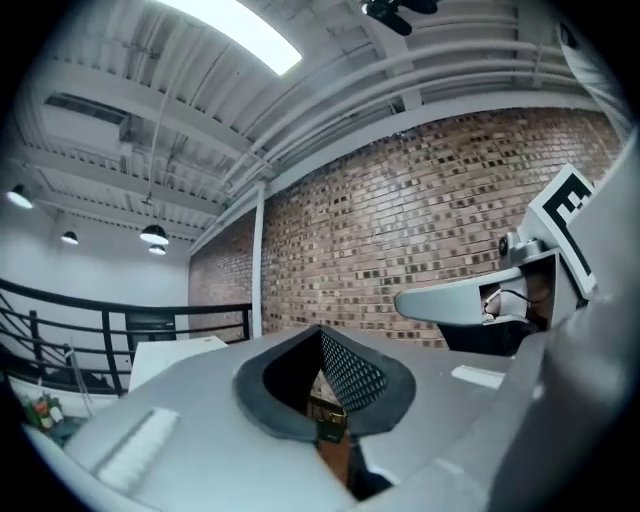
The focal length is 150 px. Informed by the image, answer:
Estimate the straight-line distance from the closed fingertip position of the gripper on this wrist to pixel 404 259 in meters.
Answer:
0.994

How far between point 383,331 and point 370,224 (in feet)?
2.567

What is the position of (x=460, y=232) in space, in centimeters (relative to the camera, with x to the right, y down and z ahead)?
(87.7, -12.0, 74.7)

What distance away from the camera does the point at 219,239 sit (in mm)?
3024

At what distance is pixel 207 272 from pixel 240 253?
194.5 cm

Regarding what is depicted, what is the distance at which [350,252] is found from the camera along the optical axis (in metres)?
1.176

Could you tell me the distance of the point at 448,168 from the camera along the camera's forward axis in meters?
0.813

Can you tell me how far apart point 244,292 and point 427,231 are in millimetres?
2259

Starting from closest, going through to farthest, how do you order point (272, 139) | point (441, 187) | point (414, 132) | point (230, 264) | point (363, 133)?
point (441, 187), point (414, 132), point (363, 133), point (272, 139), point (230, 264)

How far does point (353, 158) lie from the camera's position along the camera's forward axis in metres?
1.292

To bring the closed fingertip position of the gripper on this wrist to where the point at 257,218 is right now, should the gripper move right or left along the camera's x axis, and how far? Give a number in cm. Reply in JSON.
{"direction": "left", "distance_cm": 78.7}

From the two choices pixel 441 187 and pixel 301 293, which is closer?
pixel 441 187

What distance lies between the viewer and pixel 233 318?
215.2cm

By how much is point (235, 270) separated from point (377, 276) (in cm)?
219.7

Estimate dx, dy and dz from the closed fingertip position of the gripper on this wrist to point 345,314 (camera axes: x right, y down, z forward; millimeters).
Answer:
(186, 434, 1005)

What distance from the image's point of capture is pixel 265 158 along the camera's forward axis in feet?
5.096

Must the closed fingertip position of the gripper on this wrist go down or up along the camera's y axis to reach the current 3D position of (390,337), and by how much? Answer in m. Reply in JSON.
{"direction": "down", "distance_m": 0.529}

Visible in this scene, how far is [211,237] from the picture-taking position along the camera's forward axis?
3431 millimetres

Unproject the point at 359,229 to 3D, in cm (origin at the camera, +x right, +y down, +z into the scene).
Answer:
(30.6, -17.5, 116.1)

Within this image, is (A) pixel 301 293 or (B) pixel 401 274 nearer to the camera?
(B) pixel 401 274

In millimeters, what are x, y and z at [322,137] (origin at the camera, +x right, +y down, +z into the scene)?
(26, -1449, 1655)

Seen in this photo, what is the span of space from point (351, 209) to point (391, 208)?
0.329 m

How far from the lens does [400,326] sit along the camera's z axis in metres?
0.872

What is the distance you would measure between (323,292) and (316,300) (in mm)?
104

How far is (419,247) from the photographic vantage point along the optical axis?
889 mm

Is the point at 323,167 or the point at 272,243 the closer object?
the point at 323,167

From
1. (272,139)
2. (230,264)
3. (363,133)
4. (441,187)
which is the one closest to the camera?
(441,187)
